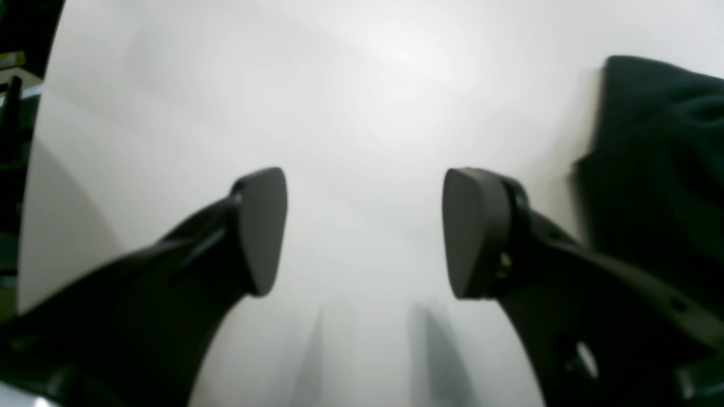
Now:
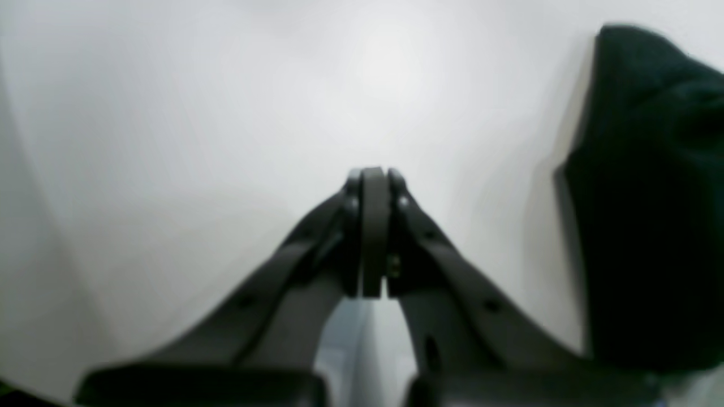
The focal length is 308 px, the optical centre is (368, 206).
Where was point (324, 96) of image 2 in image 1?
[299, 182]
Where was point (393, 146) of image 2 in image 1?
[352, 207]
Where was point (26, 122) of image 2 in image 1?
[129, 239]
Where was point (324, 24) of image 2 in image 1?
[292, 131]
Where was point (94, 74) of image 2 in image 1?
[161, 201]
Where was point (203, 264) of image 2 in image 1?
[237, 313]
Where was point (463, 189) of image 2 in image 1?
[410, 229]
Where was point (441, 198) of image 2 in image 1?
[393, 239]
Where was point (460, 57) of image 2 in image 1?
[392, 129]
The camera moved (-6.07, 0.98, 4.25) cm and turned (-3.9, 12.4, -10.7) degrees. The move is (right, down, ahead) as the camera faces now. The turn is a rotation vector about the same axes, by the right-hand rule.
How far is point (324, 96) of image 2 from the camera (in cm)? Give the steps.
Match in image 1: (299, 182)
Lens distortion: small
Without the rotation = (299, 182) rotated by (3.9, -12.4, 10.7) degrees = (232, 138)
Disparity in x = 232 - 324 = -92 px
Pixels from centre = 232 - 368 = -136 px
Depth = (focal length * move right - pixels from centre * move ahead) / disparity = (308 * (-6.07) - (-136) * 4.25) / (-92) = (-1869.56 - (-578)) / (-92) = -1291.56 / (-92) = 14.0 cm
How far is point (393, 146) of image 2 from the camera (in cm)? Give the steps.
Match in image 1: (352, 207)
Lens distortion: small
Without the rotation = (352, 207) rotated by (3.9, -12.4, 10.7) degrees = (286, 176)
Disparity in x = 286 - 393 = -107 px
Pixels from centre = 286 - 368 = -82 px
Depth = (focal length * move right - pixels from centre * move ahead) / disparity = (308 * (-6.07) - (-82) * 4.25) / (-107) = (-1869.56 - (-348.5)) / (-107) = -1521.06 / (-107) = 14.2 cm
